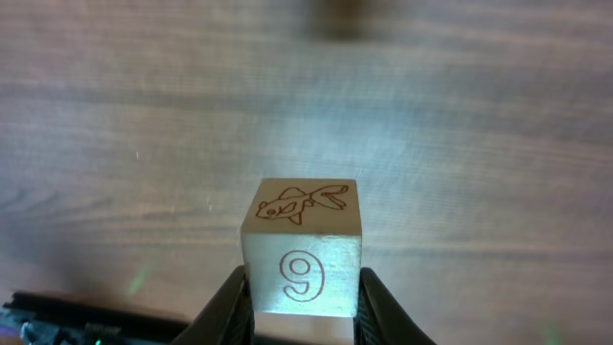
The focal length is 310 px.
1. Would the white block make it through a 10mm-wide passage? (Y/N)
N.
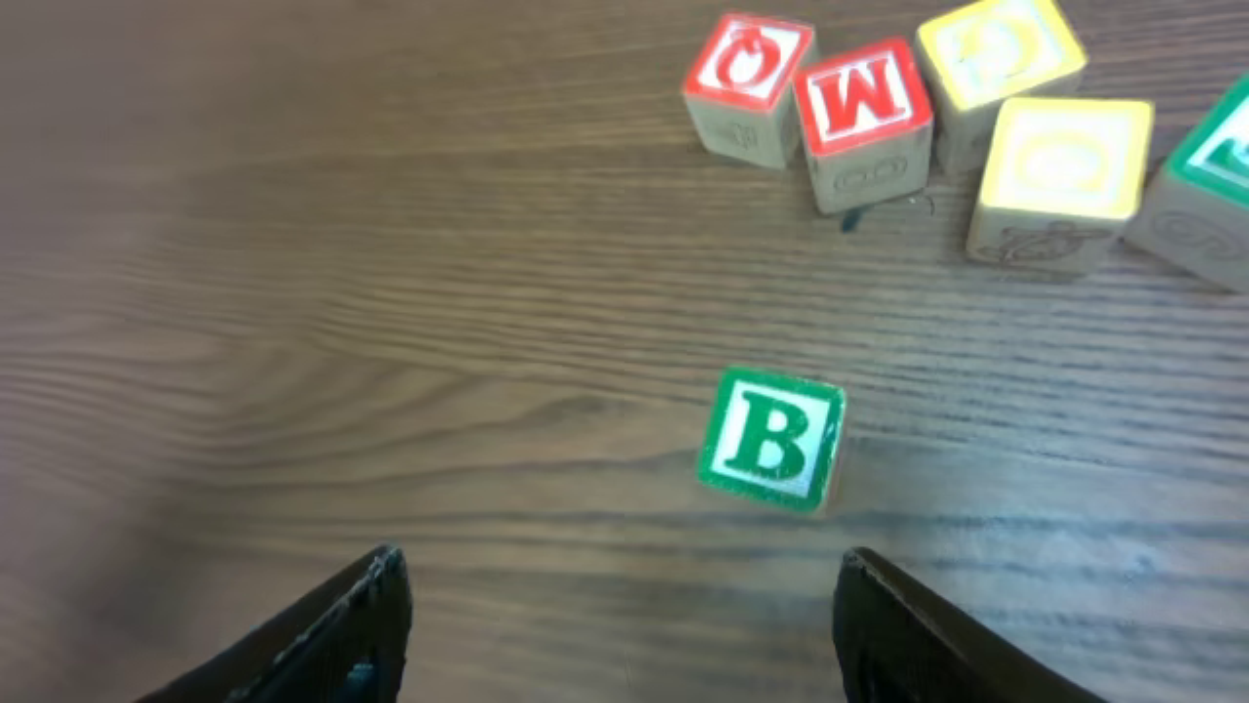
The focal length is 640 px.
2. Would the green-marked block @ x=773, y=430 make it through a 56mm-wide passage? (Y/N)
Y.
